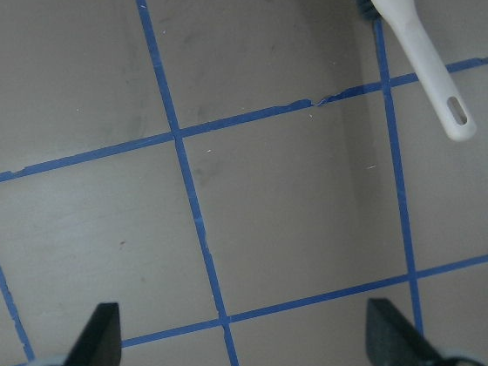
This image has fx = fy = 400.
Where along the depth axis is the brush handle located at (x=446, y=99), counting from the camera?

The brush handle located at (x=446, y=99) sits 14.6 in from the camera.

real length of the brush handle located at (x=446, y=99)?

The span of the brush handle located at (x=446, y=99) along its longest direction is 4.9 in.

